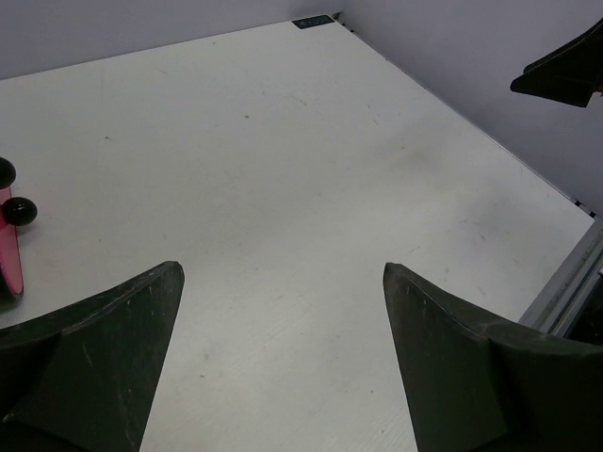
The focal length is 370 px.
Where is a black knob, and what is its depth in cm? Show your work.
Pixel: (20, 211)
Opposite edges: (19, 197), (19, 225)
Span in the image = 225 - 197 = 28 px
True span ≈ 2.9 cm
Distance = focal length * true span / span in the image = 370 * 2.9 / 28 = 38.3 cm
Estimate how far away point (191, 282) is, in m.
0.413
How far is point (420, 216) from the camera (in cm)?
55.0
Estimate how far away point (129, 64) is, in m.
0.596
